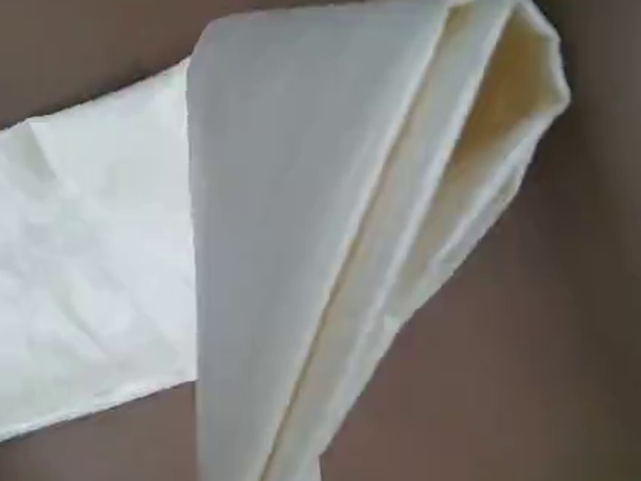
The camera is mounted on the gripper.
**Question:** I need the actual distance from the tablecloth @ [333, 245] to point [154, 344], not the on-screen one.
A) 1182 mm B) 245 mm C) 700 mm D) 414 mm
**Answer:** D) 414 mm

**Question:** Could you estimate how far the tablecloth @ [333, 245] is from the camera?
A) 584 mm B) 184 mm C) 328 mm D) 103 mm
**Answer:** D) 103 mm

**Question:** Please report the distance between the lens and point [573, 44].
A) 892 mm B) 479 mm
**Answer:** B) 479 mm

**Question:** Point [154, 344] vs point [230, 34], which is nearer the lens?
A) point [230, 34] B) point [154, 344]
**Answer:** A) point [230, 34]

